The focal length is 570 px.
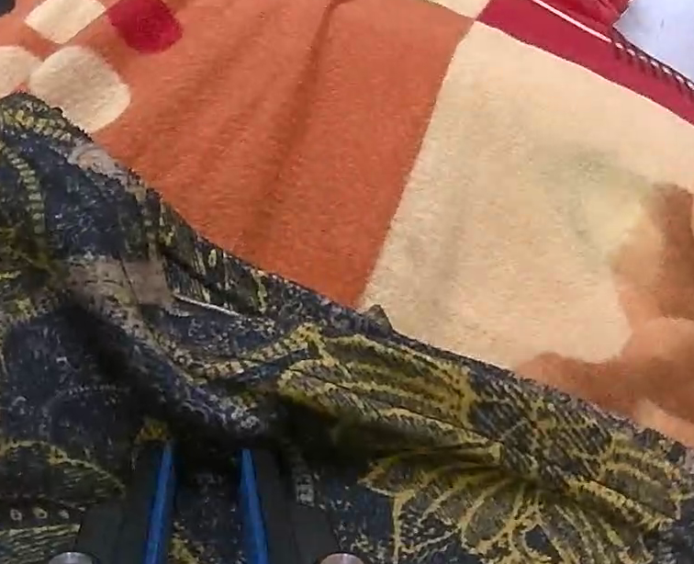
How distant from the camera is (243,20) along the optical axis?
20.0cm

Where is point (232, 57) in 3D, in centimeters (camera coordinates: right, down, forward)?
(-3.7, -8.0, 18.7)

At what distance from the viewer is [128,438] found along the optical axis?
4.15 inches

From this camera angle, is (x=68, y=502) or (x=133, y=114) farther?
(x=133, y=114)

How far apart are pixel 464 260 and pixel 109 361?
0.346 ft

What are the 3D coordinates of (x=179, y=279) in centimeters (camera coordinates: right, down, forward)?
(-3.8, -0.1, 12.5)

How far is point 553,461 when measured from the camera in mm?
120

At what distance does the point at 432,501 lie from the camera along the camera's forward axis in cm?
11.5

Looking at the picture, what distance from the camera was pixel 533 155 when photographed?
196 mm

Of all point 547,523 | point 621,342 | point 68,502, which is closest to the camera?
point 68,502

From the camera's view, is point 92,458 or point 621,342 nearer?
point 92,458

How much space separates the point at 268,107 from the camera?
0.179 m

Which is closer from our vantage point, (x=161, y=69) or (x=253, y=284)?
(x=253, y=284)

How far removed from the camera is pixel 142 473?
97mm

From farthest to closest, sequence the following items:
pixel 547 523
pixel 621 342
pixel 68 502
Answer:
1. pixel 621 342
2. pixel 547 523
3. pixel 68 502

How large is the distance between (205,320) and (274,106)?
9.0 centimetres

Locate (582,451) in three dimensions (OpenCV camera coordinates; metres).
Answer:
(0.057, 0.038, 0.121)

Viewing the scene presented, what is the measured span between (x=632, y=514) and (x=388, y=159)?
12.8 centimetres

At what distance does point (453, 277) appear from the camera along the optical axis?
0.163 metres

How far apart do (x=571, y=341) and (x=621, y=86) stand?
133 mm

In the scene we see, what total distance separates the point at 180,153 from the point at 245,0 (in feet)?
0.308

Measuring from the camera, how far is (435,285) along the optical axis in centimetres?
16.0

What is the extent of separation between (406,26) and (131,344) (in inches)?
6.91
